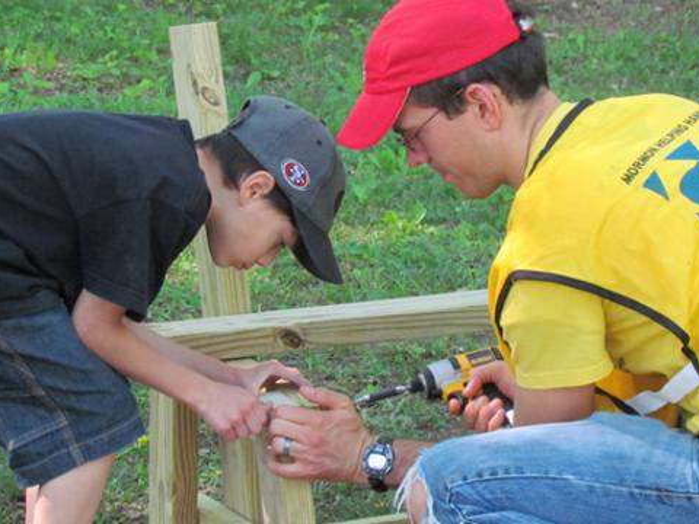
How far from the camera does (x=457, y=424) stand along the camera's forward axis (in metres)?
8.75

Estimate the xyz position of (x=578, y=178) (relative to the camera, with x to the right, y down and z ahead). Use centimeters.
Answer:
(39, -14, 502)

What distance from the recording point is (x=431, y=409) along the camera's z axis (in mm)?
8849

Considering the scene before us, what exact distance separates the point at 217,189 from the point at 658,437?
117 centimetres

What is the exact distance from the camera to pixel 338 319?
20.9 feet

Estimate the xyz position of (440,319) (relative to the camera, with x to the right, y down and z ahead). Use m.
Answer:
(0.20, 0.13, 6.45)

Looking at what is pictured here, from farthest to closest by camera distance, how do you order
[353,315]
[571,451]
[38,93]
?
[38,93] > [353,315] > [571,451]

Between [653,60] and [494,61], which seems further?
[653,60]

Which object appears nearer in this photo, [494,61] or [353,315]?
[494,61]

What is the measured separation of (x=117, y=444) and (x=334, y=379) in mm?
3287

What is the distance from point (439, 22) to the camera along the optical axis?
5.31 metres

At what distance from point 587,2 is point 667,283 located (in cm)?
1183

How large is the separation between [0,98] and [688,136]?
26.1 feet

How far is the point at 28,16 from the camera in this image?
15.0m

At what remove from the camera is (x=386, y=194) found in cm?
1158

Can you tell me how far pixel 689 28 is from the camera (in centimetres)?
1561

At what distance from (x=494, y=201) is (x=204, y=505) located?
16.0 ft

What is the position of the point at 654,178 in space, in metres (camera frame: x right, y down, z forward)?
(0.53, -0.14, 5.02)

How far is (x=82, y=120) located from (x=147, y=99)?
733cm

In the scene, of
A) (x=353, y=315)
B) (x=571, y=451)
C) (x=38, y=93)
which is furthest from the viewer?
(x=38, y=93)

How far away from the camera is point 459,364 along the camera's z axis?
645 centimetres

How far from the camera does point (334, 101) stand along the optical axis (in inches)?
514

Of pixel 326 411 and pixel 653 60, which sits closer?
pixel 326 411
